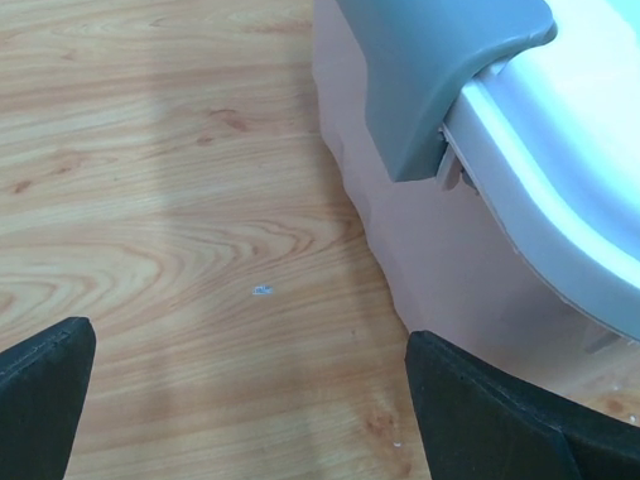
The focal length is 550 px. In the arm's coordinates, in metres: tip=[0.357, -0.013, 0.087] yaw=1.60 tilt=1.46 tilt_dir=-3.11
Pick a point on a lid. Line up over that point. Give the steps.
Lid: at (611, 132)
Where the gripper would land: (261, 423)
Gap right in the picture ≈ 0.059 m
Gap up in the picture ≈ -0.004 m
Picture right, in the arm's axes = (cos(yaw), sin(yaw)) = (cos(1.60), sin(1.60)) = (-0.029, 1.000)
Picture up, in the arm's axes = (-sin(yaw), cos(yaw)) = (-1.000, -0.029)
Move = gap right · picture right + gap up · picture up = 0.059 · (-0.029, 1.000) + (-0.004) · (-1.000, -0.029) = (0.002, 0.059) m
New position = tip + move = (0.357, -0.013) + (0.002, 0.059) = (0.359, 0.046) m
Distance to move = √(0.002² + 0.059²) = 0.059 m
Lined up before the move (within 0.02 m)? 0.059 ≥ 0.02, so no
